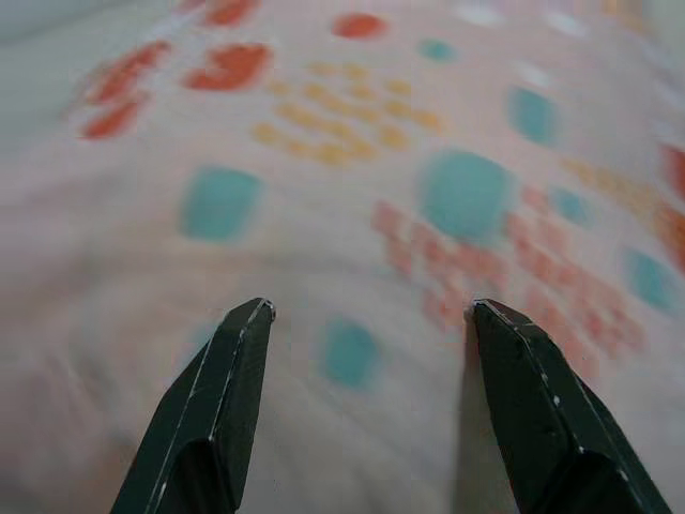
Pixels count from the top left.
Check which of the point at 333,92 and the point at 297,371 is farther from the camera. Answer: The point at 333,92.
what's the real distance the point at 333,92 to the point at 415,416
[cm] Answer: 10.0 cm.
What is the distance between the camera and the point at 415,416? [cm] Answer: 9.9 cm.
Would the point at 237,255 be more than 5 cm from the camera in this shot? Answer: Yes.
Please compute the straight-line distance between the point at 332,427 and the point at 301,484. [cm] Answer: 1.3 cm.
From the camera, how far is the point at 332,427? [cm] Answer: 9.8 cm.
